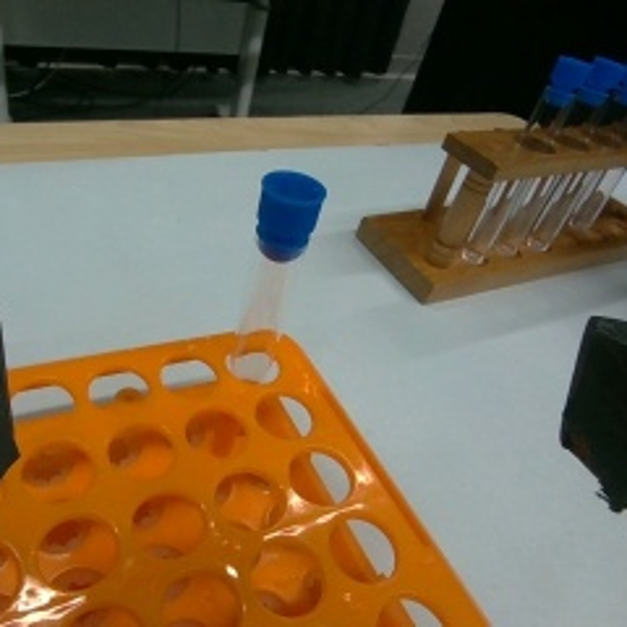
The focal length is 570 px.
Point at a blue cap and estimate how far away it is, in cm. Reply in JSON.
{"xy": [291, 197], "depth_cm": 14.0}
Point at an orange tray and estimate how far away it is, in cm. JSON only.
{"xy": [197, 502], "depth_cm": 14.8}
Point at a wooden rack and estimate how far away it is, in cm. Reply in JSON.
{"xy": [414, 241], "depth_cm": 33.3}
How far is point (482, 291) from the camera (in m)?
0.334
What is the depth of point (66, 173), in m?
0.351
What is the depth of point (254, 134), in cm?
49.1
